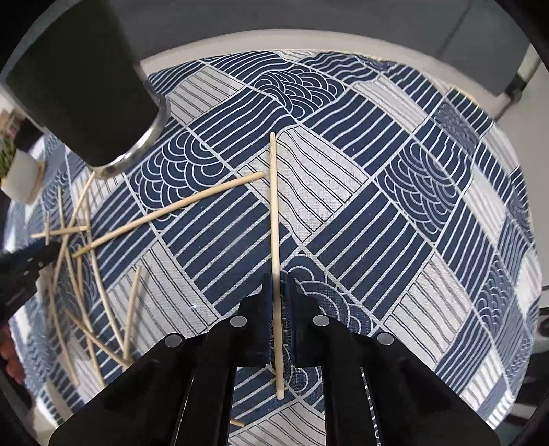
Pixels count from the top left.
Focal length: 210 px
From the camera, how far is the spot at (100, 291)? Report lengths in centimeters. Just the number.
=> 12.7
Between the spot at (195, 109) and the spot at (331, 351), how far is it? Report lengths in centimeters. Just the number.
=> 21.5
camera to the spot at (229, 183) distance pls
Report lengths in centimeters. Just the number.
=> 14.4
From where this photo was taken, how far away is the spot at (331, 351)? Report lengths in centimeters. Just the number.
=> 6.2
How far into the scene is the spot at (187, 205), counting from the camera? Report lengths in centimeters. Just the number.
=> 14.5
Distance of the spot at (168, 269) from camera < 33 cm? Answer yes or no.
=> yes
